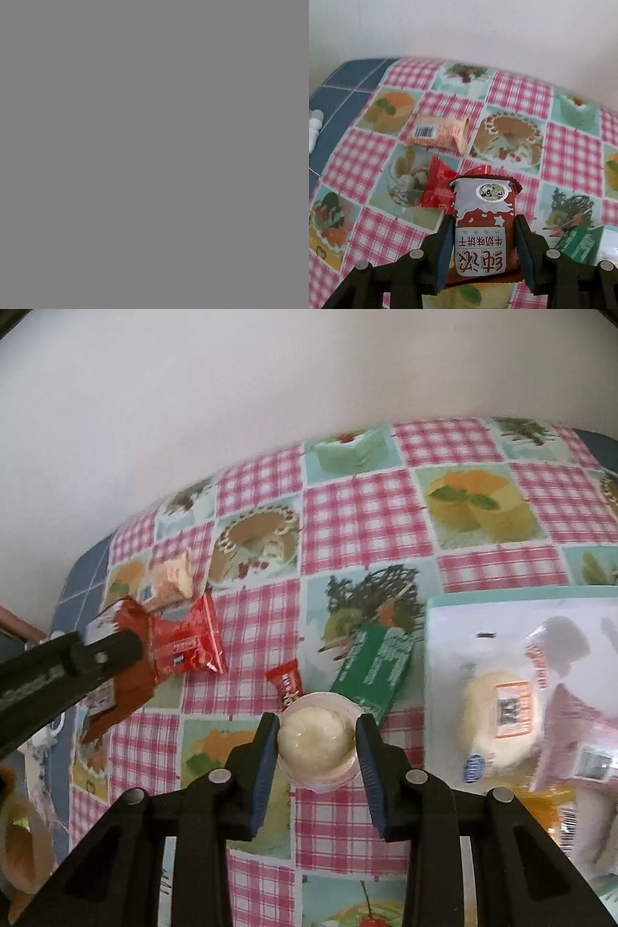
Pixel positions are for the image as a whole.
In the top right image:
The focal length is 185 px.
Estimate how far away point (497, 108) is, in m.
0.327
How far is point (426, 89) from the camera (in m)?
0.338
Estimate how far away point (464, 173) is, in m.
0.272
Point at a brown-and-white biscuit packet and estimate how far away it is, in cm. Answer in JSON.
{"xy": [483, 224], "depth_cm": 10.8}
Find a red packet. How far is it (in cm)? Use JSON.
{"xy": [438, 188], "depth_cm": 22.1}
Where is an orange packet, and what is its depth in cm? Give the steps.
Pixel: (438, 132)
Edge pixels: (434, 147), (440, 117)
Apparent size = √((440 - 434)² + (147 - 117)²) = 31 px
Real size ≈ 4.7 cm
Depth = focal length × real size / apparent size = 185 × 4.7 / 31 = 28.0 cm
